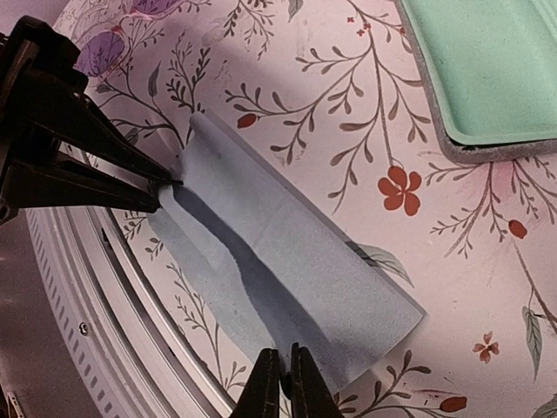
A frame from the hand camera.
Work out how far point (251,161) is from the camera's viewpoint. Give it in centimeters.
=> 13.2 centimeters
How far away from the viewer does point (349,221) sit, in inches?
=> 4.4 inches
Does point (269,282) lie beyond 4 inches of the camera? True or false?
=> true
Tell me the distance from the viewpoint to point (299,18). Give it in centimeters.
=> 13.4 centimeters
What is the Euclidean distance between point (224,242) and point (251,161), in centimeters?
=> 3.8 centimeters
